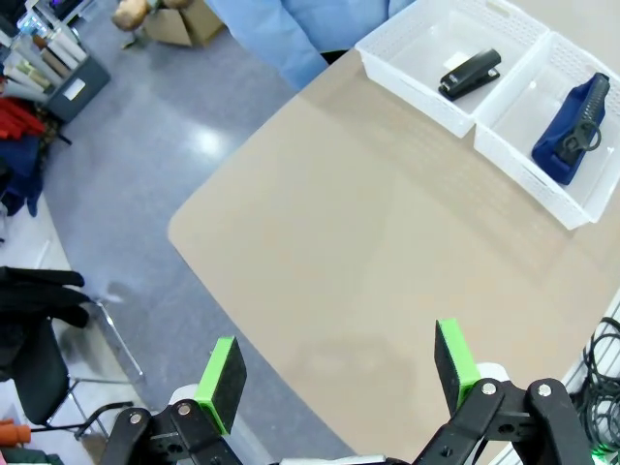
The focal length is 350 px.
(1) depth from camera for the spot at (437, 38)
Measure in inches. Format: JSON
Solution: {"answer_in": 21.5}
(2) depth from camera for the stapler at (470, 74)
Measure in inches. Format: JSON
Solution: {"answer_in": 18.4}
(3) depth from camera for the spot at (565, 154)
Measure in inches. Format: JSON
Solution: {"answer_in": 14.5}
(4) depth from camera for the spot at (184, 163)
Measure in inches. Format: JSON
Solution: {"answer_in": 69.1}
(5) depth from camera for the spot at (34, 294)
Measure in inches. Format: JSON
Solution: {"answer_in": 46.9}
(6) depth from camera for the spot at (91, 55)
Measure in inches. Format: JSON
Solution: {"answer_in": 75.6}
